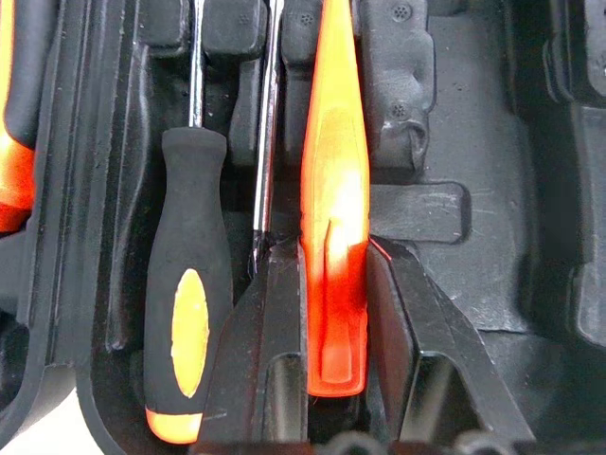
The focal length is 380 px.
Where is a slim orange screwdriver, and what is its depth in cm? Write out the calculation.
Position in the image: (333, 218)
Opposite edges: (301, 198), (368, 198)
Apparent size = 368 - 301 = 67 px
Real size ~ 1.6 cm
Distance = focal length * real size / apparent size = 380 * 1.6 / 67 = 9.1 cm
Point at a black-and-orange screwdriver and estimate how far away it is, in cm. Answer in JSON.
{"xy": [187, 331], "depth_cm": 9.6}
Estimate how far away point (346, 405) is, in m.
0.102
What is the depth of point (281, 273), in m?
0.079
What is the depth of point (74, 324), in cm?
9.6
